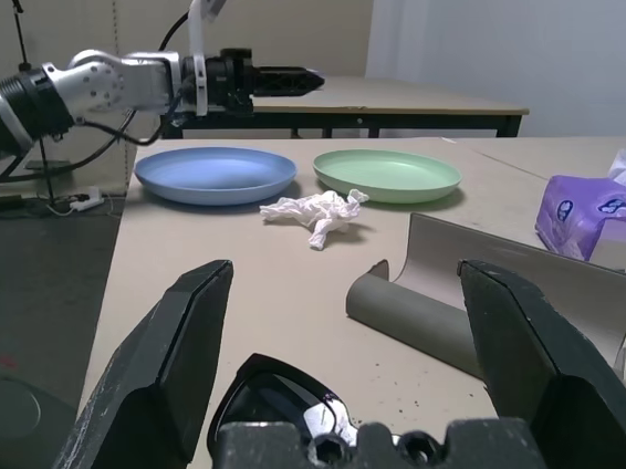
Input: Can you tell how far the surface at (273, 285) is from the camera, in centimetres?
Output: roughly 31.8cm
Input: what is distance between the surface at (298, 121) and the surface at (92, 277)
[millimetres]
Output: roughly 1121mm
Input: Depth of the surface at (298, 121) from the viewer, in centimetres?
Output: roughly 125.4cm
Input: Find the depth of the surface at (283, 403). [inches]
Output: roughly 7.8in
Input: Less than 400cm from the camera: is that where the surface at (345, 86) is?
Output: yep
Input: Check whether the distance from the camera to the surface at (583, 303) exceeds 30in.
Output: nope
